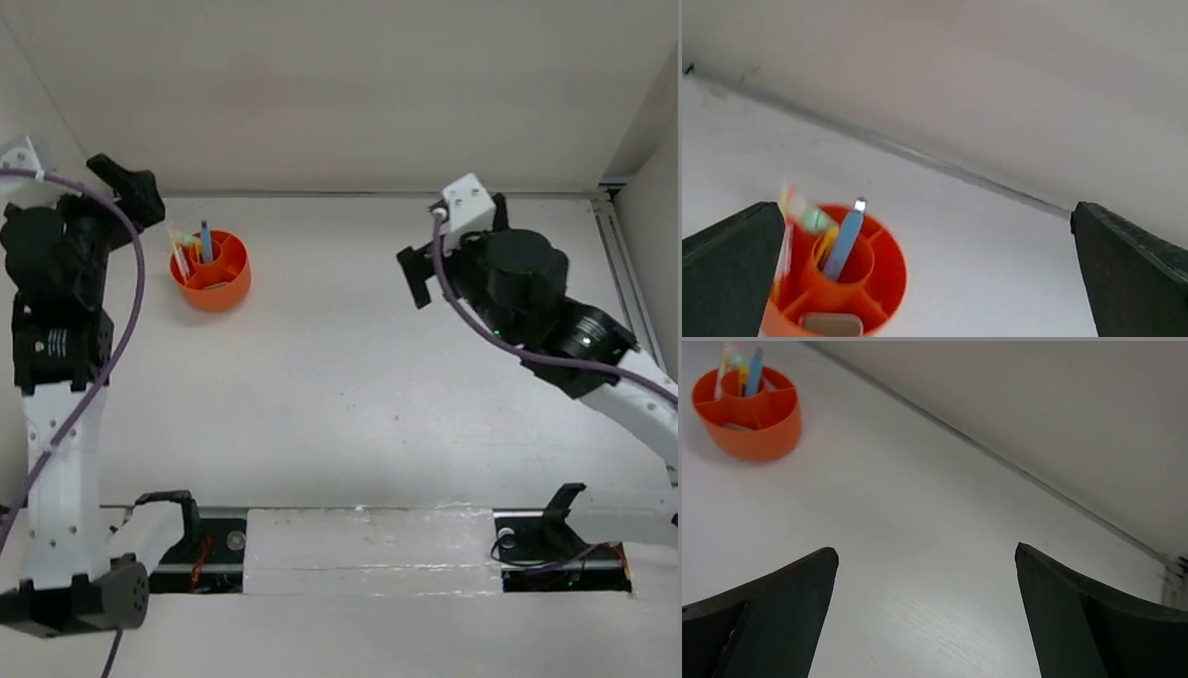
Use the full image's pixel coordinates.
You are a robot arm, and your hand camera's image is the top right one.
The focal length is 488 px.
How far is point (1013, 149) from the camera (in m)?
0.752
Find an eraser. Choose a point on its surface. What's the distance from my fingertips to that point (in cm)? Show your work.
Where the fingertips would meet: at (927, 211), depth ≈ 14.9 cm
Eraser: at (833, 324), depth ≈ 48.5 cm
Ahead = object depth − fingertip depth = 48.5 − 14.9 = 33.6 cm
Right of the fingertips ≈ -10.8 cm
Down from the fingertips ≈ 14.9 cm
Total distance = √(ahead² + right² + down²) = √(33.6² + (-10.8)² + 14.9²) = 38.3 cm
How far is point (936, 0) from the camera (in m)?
0.573
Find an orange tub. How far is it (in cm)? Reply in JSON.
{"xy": [834, 288], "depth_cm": 45.6}
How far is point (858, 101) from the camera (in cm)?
71.3
